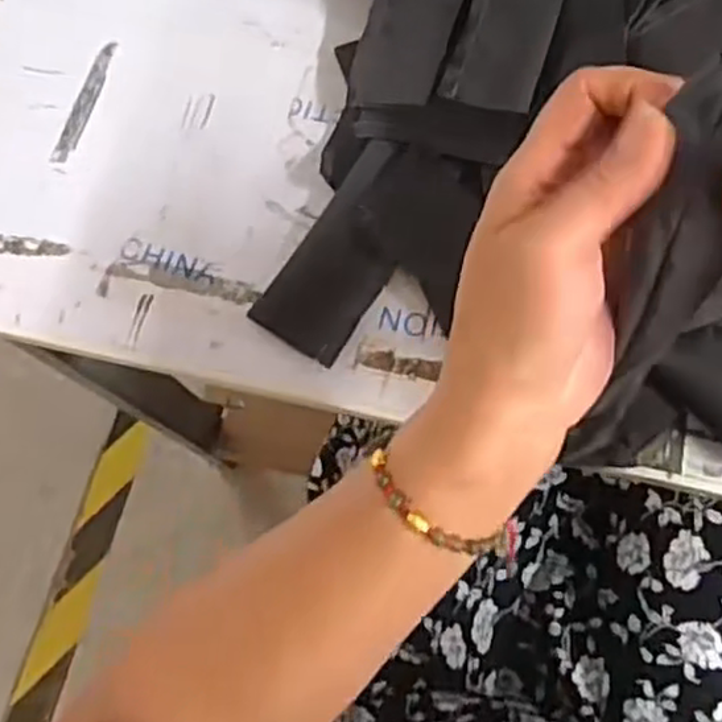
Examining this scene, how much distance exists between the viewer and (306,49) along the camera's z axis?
482 mm

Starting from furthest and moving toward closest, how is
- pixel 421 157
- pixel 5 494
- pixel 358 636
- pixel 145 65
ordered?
1. pixel 5 494
2. pixel 145 65
3. pixel 421 157
4. pixel 358 636

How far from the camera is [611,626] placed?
0.552 m

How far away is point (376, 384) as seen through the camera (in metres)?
0.434

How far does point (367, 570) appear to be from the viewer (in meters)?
0.325

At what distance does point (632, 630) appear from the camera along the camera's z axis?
544mm

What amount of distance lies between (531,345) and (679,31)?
0.733ft

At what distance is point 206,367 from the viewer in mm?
445

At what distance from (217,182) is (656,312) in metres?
0.264

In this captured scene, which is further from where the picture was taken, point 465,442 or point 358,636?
point 358,636

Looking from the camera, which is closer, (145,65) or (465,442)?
(465,442)

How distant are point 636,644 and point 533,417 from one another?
1.023ft

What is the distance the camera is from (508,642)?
0.606m

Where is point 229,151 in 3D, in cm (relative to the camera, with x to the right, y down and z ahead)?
(-7.4, -11.9, 47.2)

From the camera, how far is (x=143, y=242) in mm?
462

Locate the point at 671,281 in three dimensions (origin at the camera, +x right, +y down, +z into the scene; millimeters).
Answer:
(110, -28, 289)

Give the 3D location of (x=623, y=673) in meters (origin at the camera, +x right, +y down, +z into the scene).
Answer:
(0.163, 0.188, 0.545)

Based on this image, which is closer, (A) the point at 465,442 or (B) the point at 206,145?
(A) the point at 465,442

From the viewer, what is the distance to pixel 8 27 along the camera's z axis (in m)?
0.499

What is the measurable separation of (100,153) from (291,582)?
0.272 metres

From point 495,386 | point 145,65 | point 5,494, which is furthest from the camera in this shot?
point 5,494

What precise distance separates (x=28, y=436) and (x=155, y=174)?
89.3 cm

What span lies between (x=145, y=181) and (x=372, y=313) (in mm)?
149
